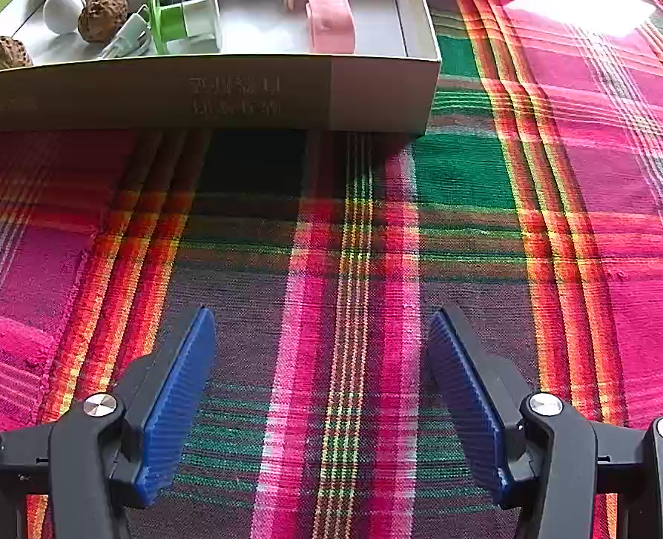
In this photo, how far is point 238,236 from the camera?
5.61 inches

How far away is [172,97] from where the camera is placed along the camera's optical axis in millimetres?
149

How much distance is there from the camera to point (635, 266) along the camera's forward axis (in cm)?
13.9

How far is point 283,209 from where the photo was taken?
0.148m

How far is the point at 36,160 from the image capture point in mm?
157

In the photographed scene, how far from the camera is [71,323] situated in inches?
4.91

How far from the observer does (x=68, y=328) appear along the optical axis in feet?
0.406

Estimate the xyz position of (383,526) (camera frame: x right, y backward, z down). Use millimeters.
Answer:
(13, -102, 66)

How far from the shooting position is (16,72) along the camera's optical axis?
0.133 m

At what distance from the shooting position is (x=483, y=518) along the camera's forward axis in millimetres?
102

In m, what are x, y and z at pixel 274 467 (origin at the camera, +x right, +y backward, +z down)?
(-0.014, -0.109, 0.051)

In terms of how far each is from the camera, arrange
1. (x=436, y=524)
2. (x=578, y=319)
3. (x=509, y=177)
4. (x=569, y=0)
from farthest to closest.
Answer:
(x=569, y=0)
(x=509, y=177)
(x=578, y=319)
(x=436, y=524)

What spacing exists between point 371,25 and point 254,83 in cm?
9.5

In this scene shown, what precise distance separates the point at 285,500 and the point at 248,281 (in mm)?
64

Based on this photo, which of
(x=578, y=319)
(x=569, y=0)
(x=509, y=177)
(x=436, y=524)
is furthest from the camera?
(x=569, y=0)

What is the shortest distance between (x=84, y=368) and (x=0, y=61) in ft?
0.500

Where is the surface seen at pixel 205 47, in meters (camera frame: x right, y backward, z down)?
(-0.060, -0.190, -0.103)

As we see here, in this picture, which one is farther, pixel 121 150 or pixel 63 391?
pixel 121 150

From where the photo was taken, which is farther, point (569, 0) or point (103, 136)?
point (569, 0)

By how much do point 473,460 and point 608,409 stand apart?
0.212ft

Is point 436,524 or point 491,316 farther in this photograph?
point 491,316

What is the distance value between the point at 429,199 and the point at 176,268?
8.6cm

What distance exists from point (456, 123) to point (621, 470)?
14.2 cm
